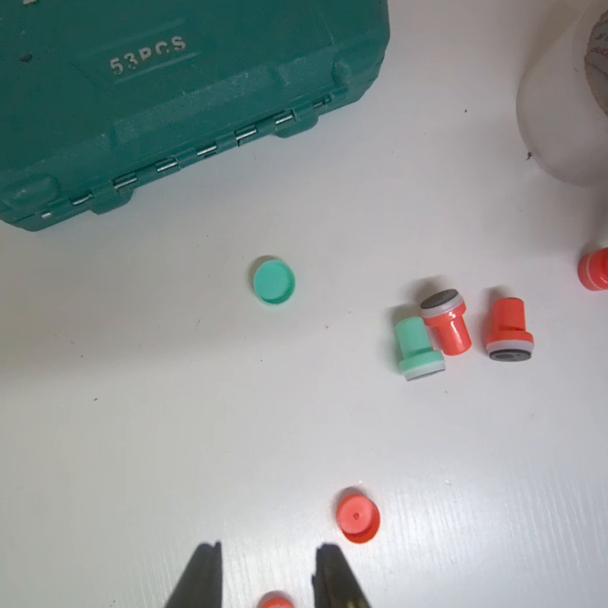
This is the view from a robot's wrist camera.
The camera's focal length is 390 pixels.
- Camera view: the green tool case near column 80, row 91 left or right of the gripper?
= left
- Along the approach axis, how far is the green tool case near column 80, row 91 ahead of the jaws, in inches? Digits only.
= 6.4
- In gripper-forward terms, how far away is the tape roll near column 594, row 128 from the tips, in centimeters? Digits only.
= 20.6
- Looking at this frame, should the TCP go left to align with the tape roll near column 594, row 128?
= No.
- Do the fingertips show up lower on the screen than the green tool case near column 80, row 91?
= Yes.
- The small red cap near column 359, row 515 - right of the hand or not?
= Yes.
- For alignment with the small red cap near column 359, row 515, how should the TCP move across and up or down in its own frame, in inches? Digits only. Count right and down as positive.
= (2.2, 4.5)
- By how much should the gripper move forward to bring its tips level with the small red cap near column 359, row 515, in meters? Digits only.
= 0.112
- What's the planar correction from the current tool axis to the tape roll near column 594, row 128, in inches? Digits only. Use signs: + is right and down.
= (7.8, -3.5)
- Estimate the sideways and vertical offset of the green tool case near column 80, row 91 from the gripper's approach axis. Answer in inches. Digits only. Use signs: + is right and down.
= (-3.6, -4.1)
